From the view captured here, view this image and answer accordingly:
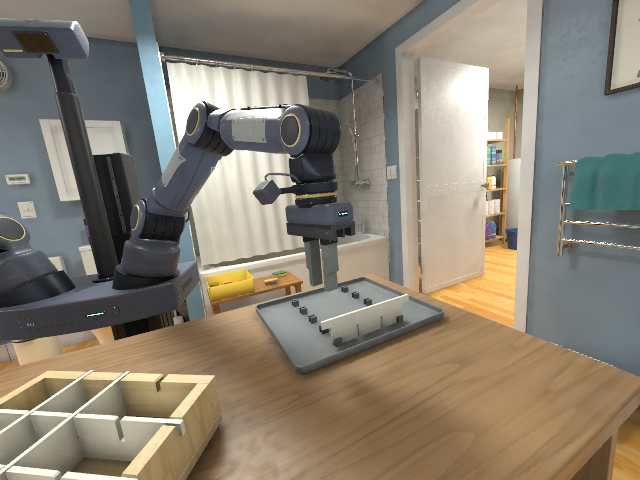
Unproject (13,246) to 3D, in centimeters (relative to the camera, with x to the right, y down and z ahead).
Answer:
(-78.0, 1.7, 69.1)

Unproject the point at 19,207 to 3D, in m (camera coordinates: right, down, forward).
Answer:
(-2.184, -0.236, 1.972)

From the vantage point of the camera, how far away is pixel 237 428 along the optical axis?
0.327 metres

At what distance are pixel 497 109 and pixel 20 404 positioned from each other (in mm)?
5450

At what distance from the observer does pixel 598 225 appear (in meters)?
1.215

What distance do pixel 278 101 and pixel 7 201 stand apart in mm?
2078

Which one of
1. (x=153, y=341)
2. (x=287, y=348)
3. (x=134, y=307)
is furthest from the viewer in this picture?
(x=134, y=307)

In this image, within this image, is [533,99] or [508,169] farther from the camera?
[508,169]

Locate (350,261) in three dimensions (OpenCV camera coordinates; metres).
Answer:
(0.277, 0.195, 2.466)

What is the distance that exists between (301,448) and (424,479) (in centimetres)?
12.4

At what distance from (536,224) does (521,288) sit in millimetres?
389

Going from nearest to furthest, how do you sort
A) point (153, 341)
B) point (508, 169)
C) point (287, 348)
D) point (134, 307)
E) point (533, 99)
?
point (287, 348) < point (153, 341) < point (134, 307) < point (533, 99) < point (508, 169)

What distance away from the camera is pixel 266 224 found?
2149 mm

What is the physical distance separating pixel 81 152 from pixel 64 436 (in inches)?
30.82

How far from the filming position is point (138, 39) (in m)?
1.573

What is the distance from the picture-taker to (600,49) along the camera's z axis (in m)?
1.177

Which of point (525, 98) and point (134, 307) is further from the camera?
point (525, 98)

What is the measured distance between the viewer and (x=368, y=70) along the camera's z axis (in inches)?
98.78

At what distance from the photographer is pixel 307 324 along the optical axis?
1.830 feet

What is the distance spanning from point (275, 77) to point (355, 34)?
0.857 m

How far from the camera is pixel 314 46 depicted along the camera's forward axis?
2.427 m

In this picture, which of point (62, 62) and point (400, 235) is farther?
point (400, 235)

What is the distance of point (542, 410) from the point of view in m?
0.314
